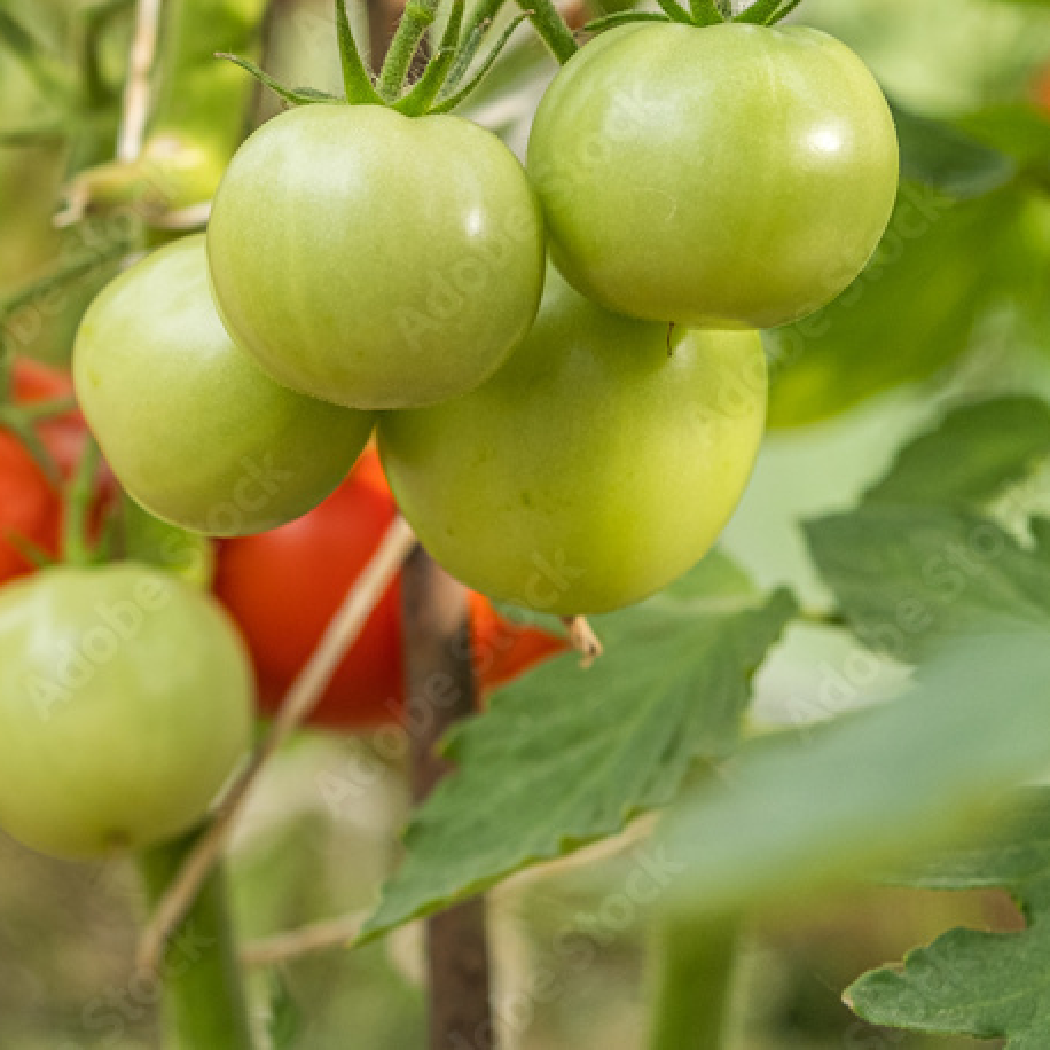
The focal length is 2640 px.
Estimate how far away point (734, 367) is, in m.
0.44
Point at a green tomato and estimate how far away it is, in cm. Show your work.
Pixel: (585, 457)
Endpoints: (416, 526), (764, 379)
Apparent size = √((764 − 416)² + (526 − 379)²) = 378 px
True size ≈ 6.2 cm
Depth = focal length × true size / apparent size = 2640 × 6.2 / 378 = 43.3 cm
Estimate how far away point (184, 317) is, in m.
0.44
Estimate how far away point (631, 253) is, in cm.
40.0
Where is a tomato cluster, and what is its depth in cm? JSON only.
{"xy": [290, 390], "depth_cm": 43.3}
